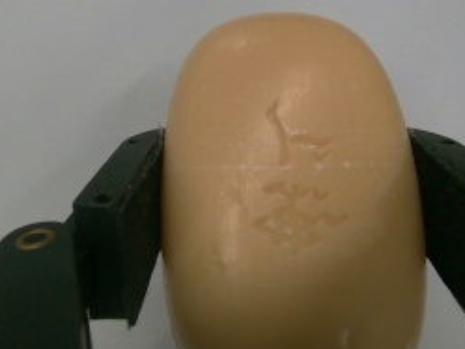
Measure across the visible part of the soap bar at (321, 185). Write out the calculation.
True size ≈ 5.2 cm
Endpoints: (163, 185), (417, 185)
Size in pixels = 417 − 163 = 254 px
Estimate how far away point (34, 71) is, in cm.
16.6
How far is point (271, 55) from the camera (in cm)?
8.7
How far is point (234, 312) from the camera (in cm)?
6.9
